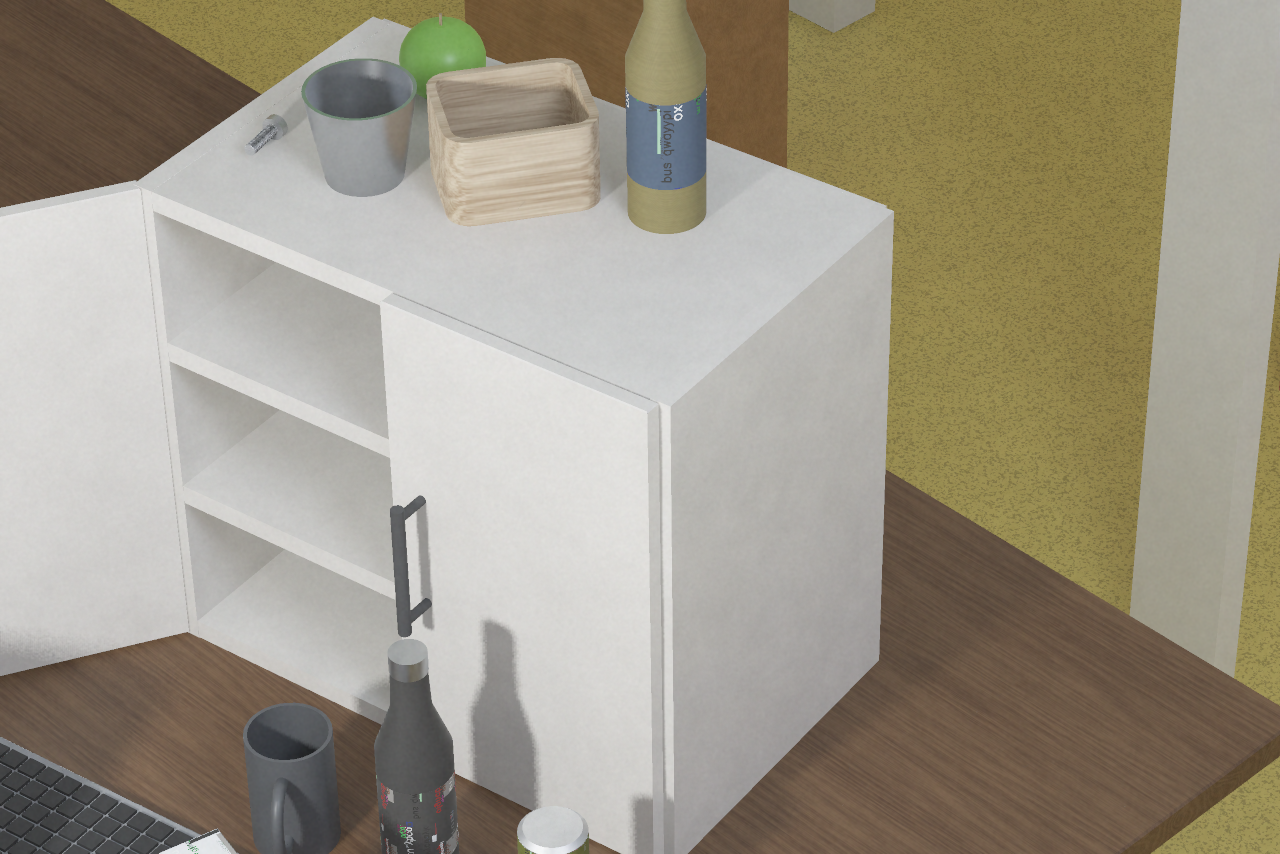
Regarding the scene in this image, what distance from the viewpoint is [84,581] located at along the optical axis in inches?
124.75

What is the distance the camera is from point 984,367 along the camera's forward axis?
4.545 meters

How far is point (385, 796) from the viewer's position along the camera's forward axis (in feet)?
9.599

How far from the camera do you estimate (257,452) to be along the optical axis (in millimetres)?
3172

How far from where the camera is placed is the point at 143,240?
2.994 m

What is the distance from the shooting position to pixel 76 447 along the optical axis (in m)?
3.087

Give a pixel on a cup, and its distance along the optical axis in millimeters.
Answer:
[361, 123], 2898 millimeters

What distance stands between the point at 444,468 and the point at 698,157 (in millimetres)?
302

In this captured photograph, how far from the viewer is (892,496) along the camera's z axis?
3.375 m

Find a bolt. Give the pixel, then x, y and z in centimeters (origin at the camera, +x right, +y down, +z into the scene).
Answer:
[269, 132], at (-28.9, -22.9, 300.3)

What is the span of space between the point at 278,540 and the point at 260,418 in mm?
142

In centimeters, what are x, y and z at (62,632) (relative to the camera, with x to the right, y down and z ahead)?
(-47.8, 17.0, 319.2)

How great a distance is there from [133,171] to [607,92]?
34.33 inches

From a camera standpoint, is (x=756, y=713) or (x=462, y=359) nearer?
(x=462, y=359)

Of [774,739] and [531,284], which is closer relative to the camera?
[531,284]

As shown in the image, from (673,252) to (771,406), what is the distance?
138mm

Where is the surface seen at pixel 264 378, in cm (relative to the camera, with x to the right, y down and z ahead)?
(-29.3, -3.8, 301.1)

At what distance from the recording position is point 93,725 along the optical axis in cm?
315.0
